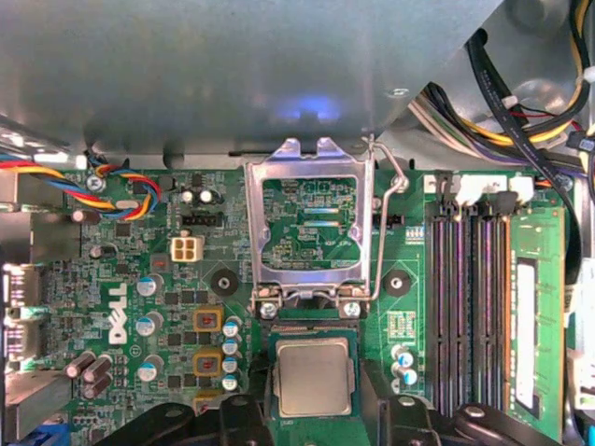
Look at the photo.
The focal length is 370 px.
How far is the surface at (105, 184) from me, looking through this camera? About 16.2 centimetres.
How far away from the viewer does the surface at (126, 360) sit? About 16.1 centimetres.
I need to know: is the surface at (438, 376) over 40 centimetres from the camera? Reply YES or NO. NO.
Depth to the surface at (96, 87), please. About 9.3 centimetres.
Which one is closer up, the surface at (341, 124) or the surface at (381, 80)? The surface at (381, 80).
